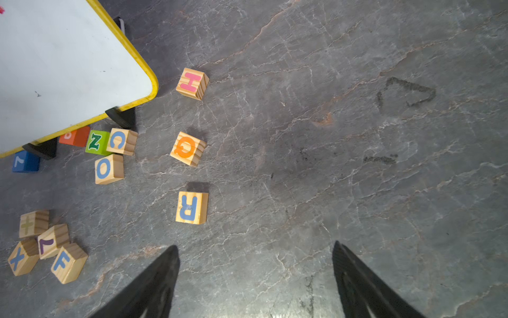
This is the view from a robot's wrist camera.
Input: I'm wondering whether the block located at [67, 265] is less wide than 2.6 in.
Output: yes
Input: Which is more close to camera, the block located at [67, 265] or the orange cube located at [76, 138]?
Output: the block
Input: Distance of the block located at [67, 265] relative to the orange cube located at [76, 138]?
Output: approx. 0.152 m
